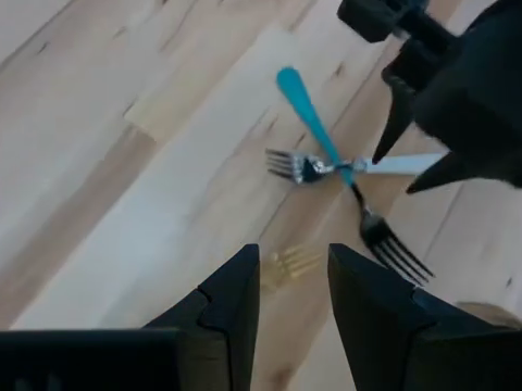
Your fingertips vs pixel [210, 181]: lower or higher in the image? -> lower
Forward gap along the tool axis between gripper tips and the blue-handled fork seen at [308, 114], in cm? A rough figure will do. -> roughly 20 cm
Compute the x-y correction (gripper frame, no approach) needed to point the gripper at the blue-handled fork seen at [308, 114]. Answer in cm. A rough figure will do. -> 3 cm right and 2 cm up
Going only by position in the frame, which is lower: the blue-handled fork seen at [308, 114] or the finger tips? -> the finger tips
